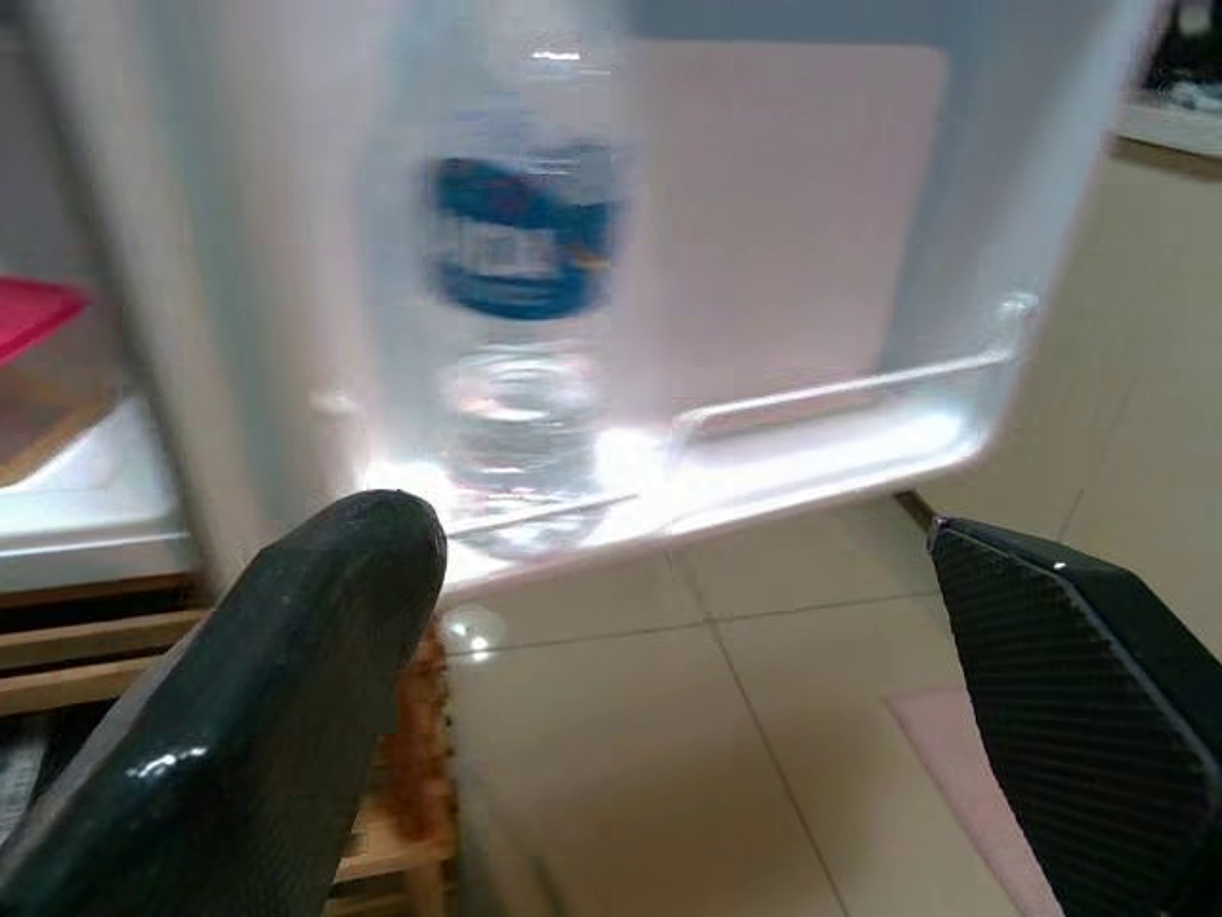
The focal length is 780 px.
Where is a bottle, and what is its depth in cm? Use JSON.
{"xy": [524, 172], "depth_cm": 22.0}
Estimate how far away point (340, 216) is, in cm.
22.4
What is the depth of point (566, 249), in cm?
23.4
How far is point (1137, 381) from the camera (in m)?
0.929
